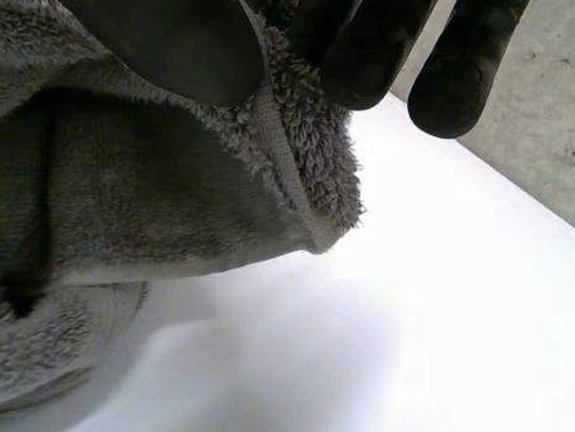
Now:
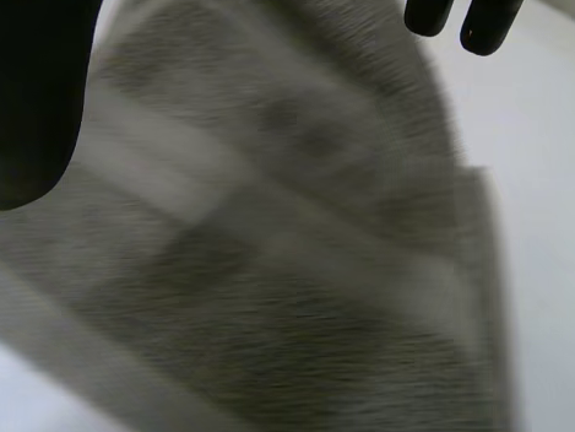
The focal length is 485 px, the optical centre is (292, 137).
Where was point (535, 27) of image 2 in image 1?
[410, 140]
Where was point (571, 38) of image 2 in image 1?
[442, 153]
